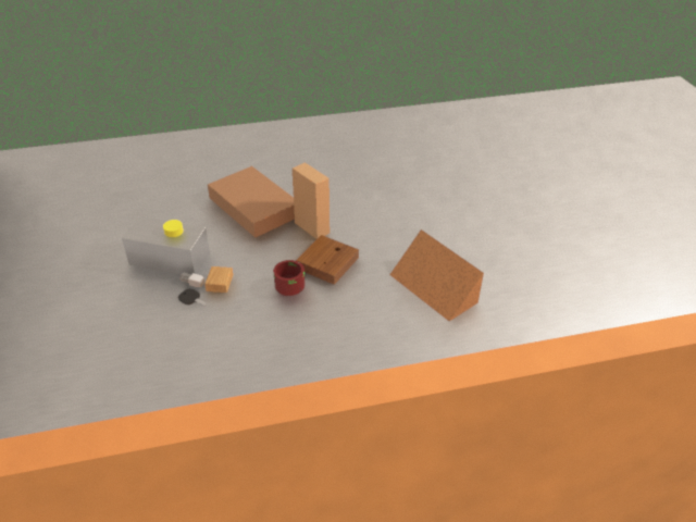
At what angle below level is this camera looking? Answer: 41°.
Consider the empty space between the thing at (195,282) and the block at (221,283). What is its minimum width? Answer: 0.6 cm.
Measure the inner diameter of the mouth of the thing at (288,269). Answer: 3.6 cm.
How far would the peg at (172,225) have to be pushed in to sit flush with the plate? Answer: 1.1 cm.
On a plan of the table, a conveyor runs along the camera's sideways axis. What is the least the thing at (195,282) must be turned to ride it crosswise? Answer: 70°.
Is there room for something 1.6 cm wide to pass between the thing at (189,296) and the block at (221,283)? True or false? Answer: False.
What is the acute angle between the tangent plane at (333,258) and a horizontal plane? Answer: 0°.
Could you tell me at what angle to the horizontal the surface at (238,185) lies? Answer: 0°.
